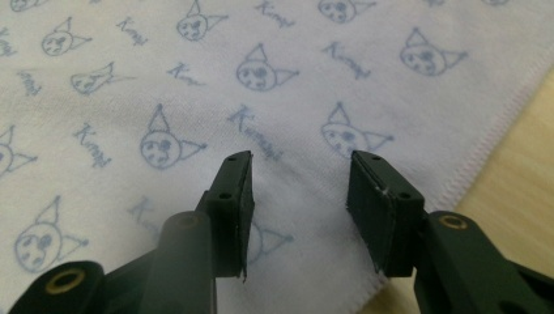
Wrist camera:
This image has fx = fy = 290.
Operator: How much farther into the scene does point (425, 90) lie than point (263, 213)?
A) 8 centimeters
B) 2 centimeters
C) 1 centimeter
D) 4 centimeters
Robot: B
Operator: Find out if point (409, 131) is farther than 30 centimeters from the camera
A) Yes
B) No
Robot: B
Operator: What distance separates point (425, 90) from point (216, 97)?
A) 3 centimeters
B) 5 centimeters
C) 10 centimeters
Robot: C
